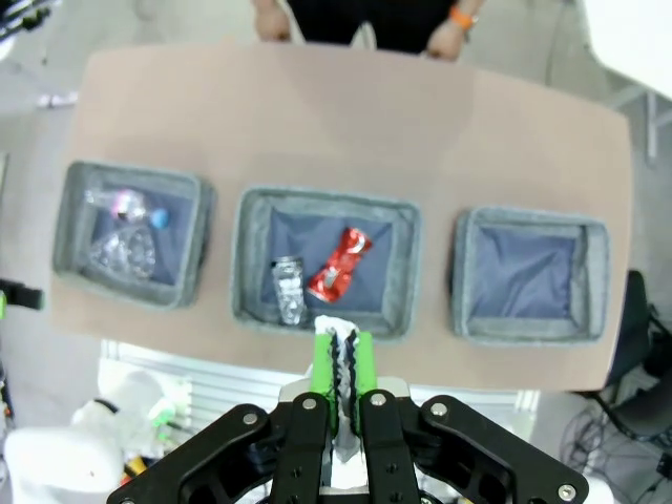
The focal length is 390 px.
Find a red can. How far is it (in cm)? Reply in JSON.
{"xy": [330, 284], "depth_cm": 60.6}
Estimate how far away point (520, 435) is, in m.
0.777
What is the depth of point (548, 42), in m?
1.481
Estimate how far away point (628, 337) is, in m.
1.134
